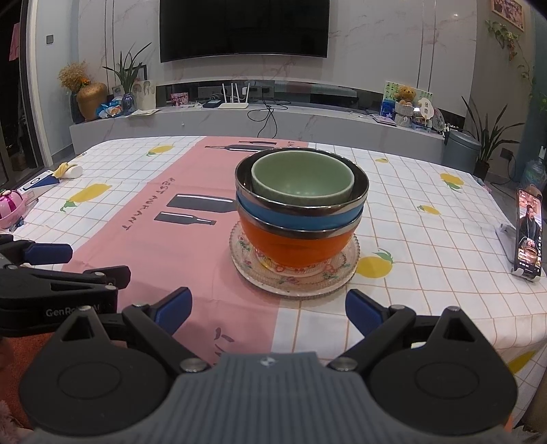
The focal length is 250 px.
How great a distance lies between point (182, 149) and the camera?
561 mm

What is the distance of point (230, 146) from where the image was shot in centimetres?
56.9

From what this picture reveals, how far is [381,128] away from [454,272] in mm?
1415

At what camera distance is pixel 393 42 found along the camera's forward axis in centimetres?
122.3

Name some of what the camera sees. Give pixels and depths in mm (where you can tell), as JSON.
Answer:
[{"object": "plate", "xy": [295, 279]}, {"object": "table", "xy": [427, 239], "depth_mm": 306}, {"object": "phone", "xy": [529, 232]}]

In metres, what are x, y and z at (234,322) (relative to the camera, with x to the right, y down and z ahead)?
(-0.029, 0.078, 0.207)

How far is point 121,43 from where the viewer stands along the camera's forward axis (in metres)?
1.400

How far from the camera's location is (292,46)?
1318mm

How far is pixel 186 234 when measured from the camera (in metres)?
0.302

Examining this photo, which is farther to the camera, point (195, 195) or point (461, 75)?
point (461, 75)

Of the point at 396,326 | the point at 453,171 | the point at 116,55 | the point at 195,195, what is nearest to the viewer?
the point at 396,326

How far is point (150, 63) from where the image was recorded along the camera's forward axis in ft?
5.030

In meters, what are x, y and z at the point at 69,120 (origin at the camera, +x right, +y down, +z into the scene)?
(-1.909, -1.056, 1.717)

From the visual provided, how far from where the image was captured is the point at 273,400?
1.73 inches

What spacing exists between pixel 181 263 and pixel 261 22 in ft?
5.502

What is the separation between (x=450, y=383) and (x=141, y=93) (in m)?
2.230

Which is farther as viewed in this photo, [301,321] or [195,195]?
[195,195]

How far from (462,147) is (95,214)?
5.561 ft
